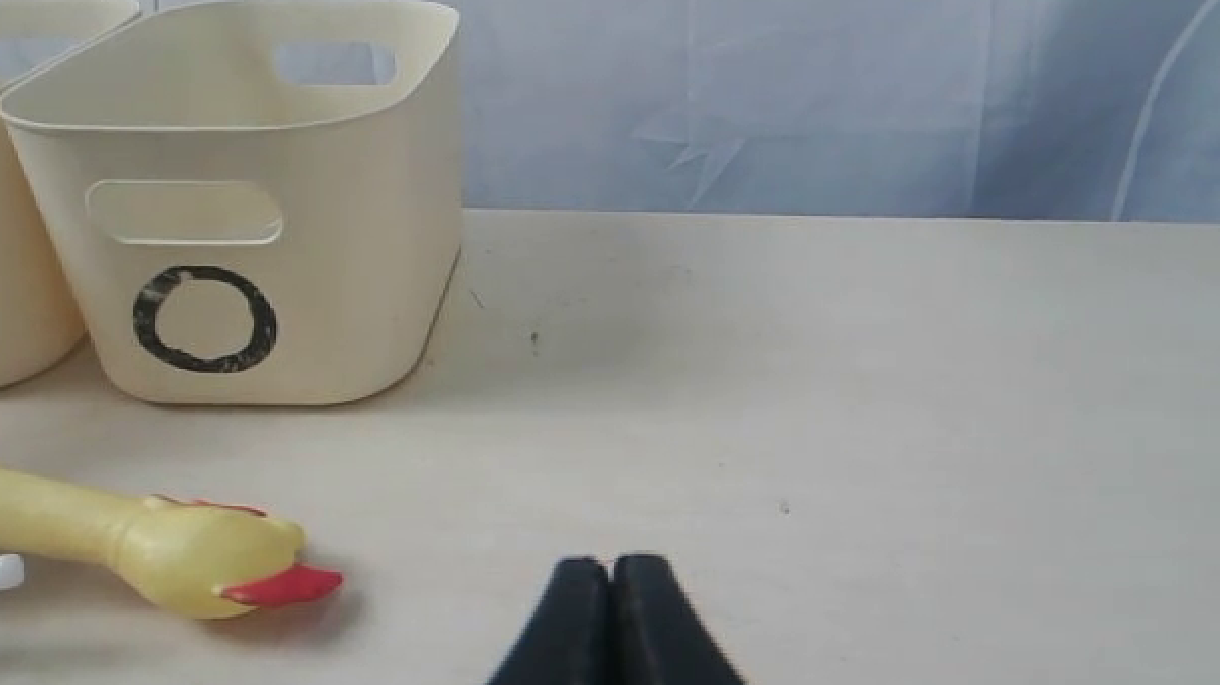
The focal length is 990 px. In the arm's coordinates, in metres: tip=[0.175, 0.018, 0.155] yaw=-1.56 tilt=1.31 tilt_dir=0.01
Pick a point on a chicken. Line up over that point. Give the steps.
Chicken: pixel (204, 561)
Spot straight below the gripper: below the image
Gap right in the image ≈ -0.137 m
Gap up in the image ≈ 0.165 m
Image right, in the arm's axes = (cos(yaw), sin(yaw)) = (cos(-1.56), sin(-1.56)) = (0.011, -1.000)
Image up, in the arm's axes = (-sin(yaw), cos(yaw)) = (1.000, 0.011)
Move = gap right · image right + gap up · image up = -0.137 · (0.011, -1.000) + 0.165 · (1.000, 0.011) = (0.163, 0.139) m
Target = tip + move = (0.175, 0.018) + (0.163, 0.139) = (0.338, 0.157) m
Distance to move = √(0.163² + 0.139²) = 0.214 m
Lined up to begin with (within 0.02 m)? 0.214 ≥ 0.02, so no
